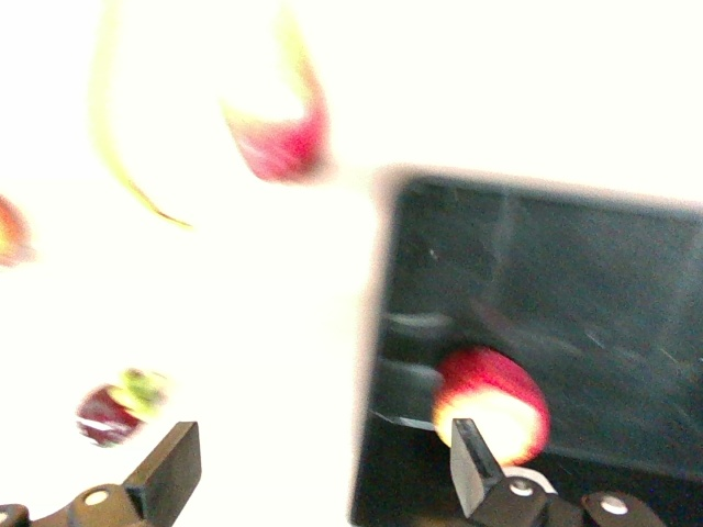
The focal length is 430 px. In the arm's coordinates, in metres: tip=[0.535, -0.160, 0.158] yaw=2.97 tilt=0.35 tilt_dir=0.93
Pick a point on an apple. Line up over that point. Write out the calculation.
Apple: at (484, 389)
Spot straight below the gripper: (377, 263)
Offset right in the image ≈ 0.078 m
Offset up in the image ≈ -0.064 m
Image right, in the arm's axes = (cos(yaw), sin(yaw)) = (cos(2.97), sin(2.97)) = (-0.985, 0.171)
Image up, in the arm's axes = (-sin(yaw), cos(yaw)) = (-0.171, -0.985)
Move = offset right · image right + offset up · image up = 0.078 · (-0.985, 0.171) + (-0.064) · (-0.171, -0.985) = (-0.066, 0.076) m
Target = tip + move = (0.535, -0.160) + (-0.066, 0.076) = (0.469, -0.084) m
Length of the move = √((-0.066)² + 0.076²) = 0.101 m
Already lined up (within 0.02 m)? 0.101 ≥ 0.02, so no
